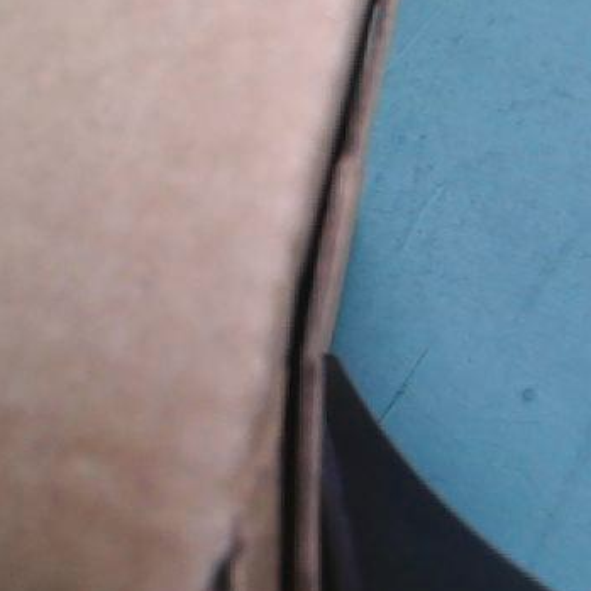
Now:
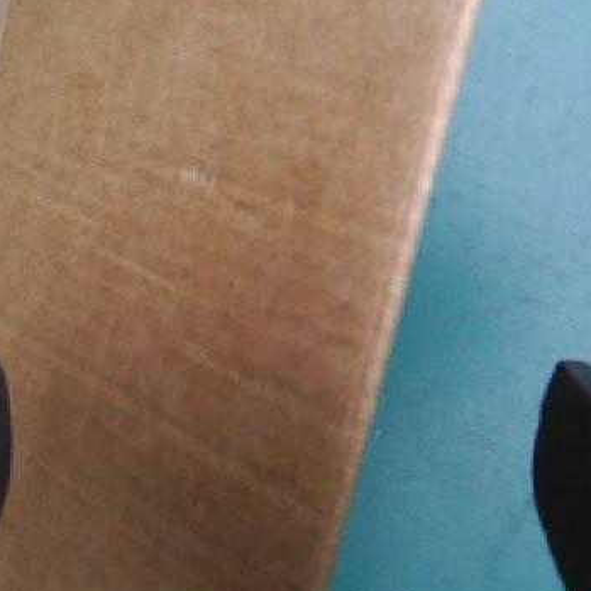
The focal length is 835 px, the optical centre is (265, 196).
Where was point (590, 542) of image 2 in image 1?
on the gripper
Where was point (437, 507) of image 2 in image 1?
[488, 248]
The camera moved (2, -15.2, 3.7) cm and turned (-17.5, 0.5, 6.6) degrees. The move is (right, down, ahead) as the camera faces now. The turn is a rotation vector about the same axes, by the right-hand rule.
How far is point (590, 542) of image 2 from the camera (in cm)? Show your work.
In image 1: it moves with the camera, so can't triangulate
Depth ≈ 10.5 cm
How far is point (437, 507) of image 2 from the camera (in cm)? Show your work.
In image 1: (488, 248)
Lens distortion: small
Without the rotation = (488, 248) rotated by (17.5, -0.5, -6.6) degrees = (477, -37)
Disparity in y = -37 - 507 = -544 px
Pixels from centre = -37 - 196 = -233 px
Depth = (focal length * move down - pixels from centre * move ahead) / disparity = (835 * (-15.2) - (-233) * 3.7) / (-544) = (-12692 - (-862.1)) / (-544) = -11829.9 / (-544) = 21.7 cm
